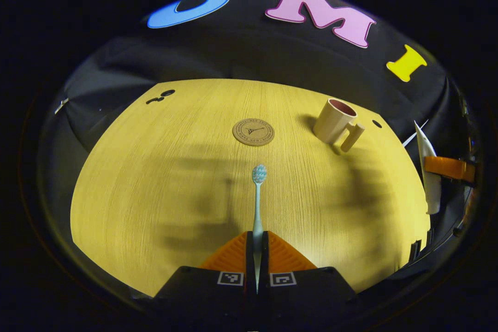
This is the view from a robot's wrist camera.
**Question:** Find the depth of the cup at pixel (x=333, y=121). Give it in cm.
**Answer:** 27.7 cm

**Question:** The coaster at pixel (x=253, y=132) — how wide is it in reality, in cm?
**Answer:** 8.8 cm

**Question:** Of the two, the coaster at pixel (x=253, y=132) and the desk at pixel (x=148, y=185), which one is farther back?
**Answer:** the coaster

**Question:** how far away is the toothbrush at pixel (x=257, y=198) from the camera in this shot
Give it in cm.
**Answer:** 15.1 cm

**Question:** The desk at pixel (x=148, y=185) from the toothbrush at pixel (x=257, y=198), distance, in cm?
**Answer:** 18.8 cm

